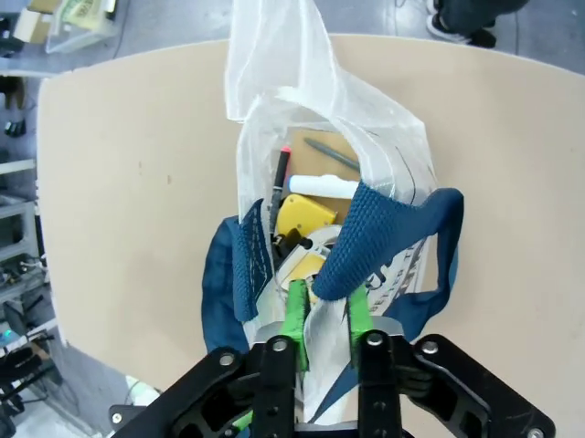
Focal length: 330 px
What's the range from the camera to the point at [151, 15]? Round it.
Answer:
129 centimetres
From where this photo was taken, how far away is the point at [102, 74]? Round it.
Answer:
47 centimetres
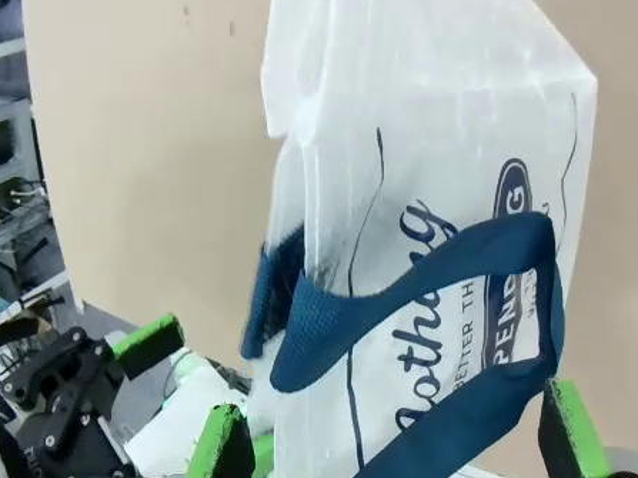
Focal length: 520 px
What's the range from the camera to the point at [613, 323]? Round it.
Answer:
35 centimetres
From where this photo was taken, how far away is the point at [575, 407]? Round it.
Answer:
12 centimetres
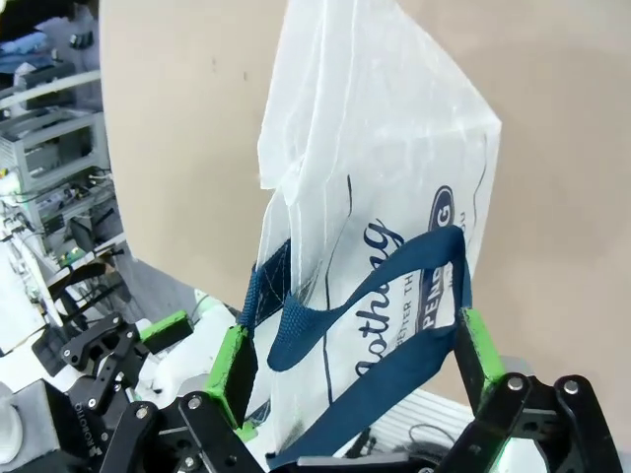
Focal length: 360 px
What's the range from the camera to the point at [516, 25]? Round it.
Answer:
25 centimetres
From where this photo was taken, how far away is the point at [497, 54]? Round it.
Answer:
27 centimetres
